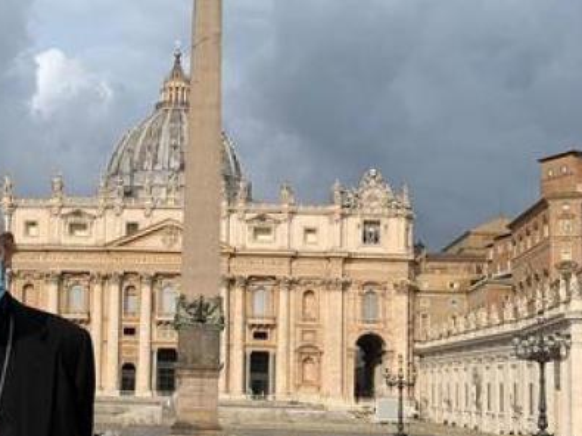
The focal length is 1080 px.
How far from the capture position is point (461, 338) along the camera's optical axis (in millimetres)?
74600

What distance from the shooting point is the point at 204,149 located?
30.2 metres

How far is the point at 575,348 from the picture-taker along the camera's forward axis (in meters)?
52.0

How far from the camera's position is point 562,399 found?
174ft

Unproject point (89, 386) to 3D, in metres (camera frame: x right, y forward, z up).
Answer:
(-0.58, 3.02, -0.48)

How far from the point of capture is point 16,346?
2.89 m

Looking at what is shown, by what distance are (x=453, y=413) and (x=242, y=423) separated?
1757 cm

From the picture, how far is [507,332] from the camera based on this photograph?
208 feet

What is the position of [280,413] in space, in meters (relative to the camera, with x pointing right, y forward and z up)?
(-0.69, 70.66, -12.87)

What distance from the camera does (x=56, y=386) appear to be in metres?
2.91

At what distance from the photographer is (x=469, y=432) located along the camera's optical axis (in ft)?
203

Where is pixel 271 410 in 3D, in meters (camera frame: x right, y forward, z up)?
(-1.28, 71.29, -12.80)

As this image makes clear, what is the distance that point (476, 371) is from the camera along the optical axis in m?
70.8
